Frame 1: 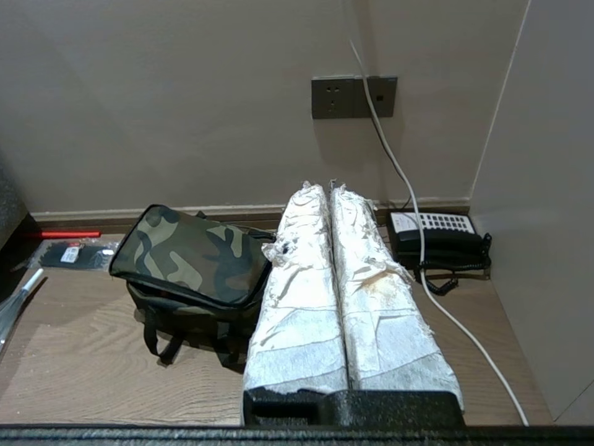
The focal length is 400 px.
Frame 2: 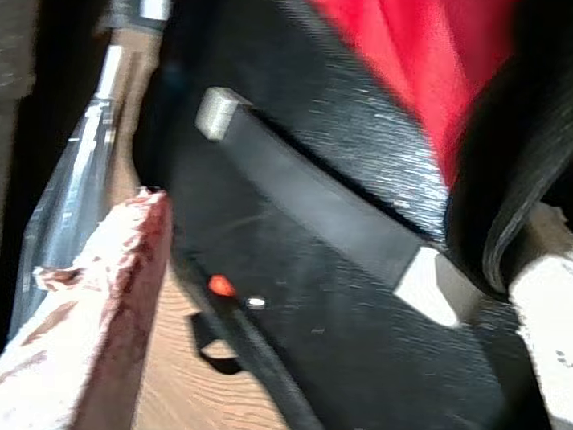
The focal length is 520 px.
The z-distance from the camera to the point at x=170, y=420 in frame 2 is 58.3 cm.
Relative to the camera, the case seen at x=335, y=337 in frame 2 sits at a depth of 23.0 cm.
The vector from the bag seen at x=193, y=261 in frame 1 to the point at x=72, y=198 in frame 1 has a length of 49.4 cm.
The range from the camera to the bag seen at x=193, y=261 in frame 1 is 78.9 cm.
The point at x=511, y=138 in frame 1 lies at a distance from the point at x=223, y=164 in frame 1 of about 64.3 cm.
